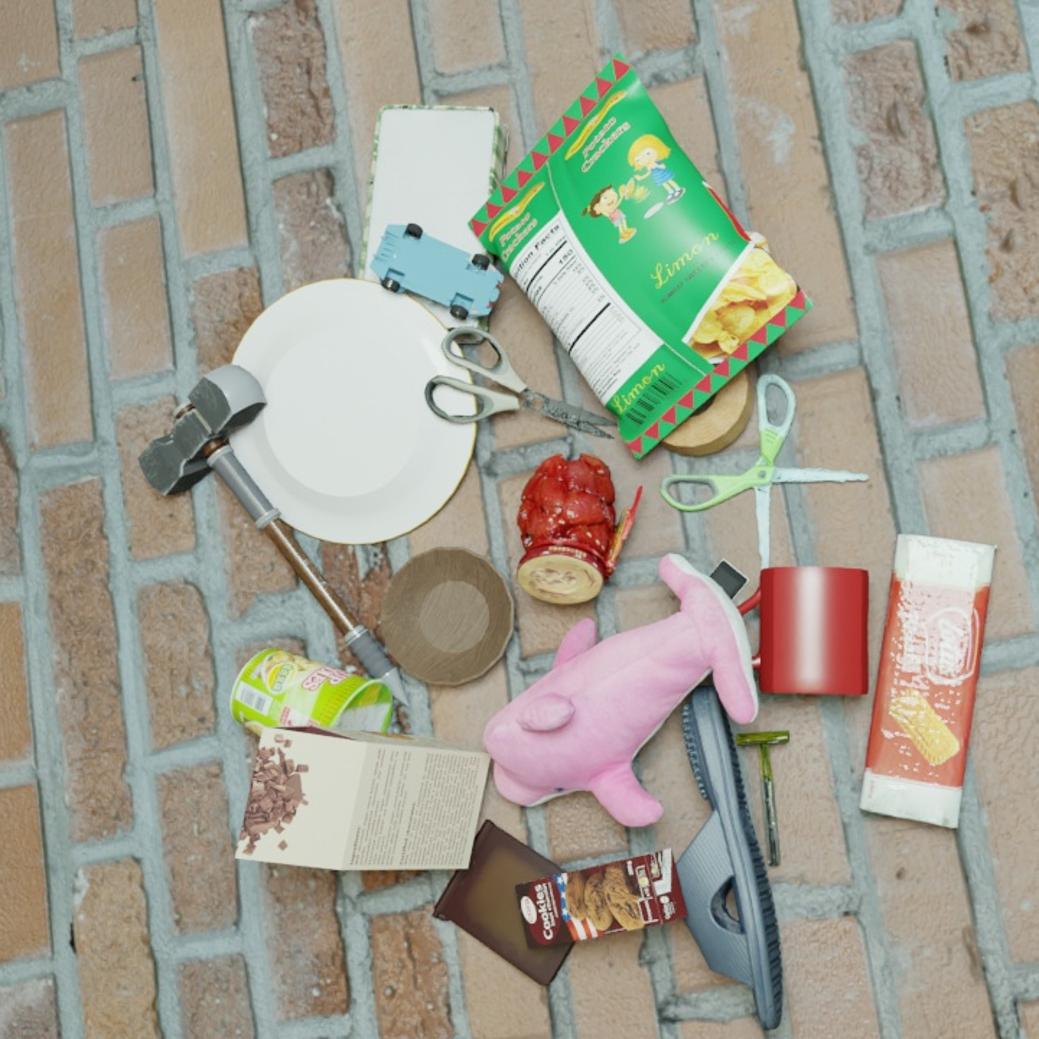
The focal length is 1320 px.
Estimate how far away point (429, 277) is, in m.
1.099
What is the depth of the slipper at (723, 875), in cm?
102.5
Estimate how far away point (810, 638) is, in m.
0.998
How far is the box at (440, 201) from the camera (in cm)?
115.9
